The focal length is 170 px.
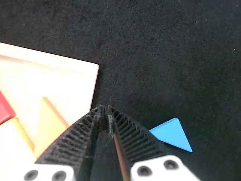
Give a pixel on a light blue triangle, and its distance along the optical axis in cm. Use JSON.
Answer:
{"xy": [171, 134], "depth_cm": 15.6}

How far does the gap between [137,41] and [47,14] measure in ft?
0.295

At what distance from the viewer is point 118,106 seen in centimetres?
16.1

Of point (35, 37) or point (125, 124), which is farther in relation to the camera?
point (35, 37)

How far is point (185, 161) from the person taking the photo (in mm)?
162

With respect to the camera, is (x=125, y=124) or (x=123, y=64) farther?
(x=123, y=64)

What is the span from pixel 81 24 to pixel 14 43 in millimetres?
63

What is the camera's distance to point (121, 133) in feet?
0.341

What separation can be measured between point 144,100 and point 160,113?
20 mm

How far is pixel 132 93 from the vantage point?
0.535ft

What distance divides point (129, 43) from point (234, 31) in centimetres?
11.1

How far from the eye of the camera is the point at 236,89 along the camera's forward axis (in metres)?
0.172

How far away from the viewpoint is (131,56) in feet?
0.544

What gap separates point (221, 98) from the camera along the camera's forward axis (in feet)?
0.558

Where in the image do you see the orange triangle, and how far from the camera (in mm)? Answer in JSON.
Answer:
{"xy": [47, 124], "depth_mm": 147}

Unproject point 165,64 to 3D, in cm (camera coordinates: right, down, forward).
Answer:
(4.7, -2.3, 16.8)

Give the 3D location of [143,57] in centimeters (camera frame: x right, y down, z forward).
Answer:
(2.4, -3.0, 16.7)

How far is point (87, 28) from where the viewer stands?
0.540 feet
